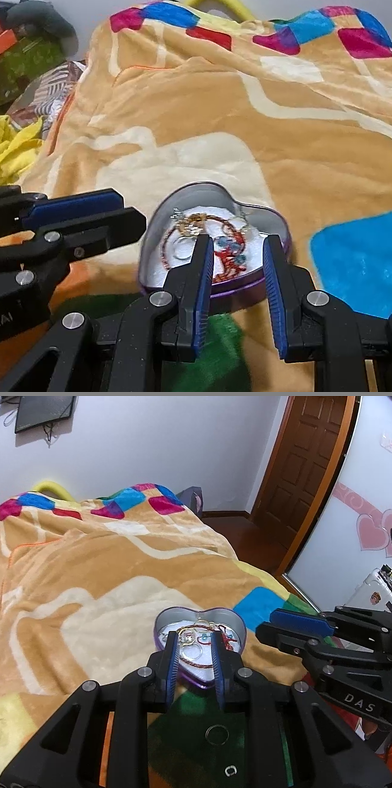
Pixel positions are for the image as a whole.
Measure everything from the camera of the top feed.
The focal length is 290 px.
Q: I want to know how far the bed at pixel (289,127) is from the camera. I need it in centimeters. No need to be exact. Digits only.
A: 27
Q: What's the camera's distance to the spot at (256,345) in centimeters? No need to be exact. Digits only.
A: 15
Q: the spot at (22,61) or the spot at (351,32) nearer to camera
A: spot at (351,32)
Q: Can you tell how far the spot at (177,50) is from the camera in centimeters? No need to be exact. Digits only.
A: 53
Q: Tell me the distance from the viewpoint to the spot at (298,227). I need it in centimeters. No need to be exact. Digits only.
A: 20
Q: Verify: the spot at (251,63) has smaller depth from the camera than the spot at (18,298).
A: no
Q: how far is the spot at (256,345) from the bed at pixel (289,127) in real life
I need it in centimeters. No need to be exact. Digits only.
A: 21
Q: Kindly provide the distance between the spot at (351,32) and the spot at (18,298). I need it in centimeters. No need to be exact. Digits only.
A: 69
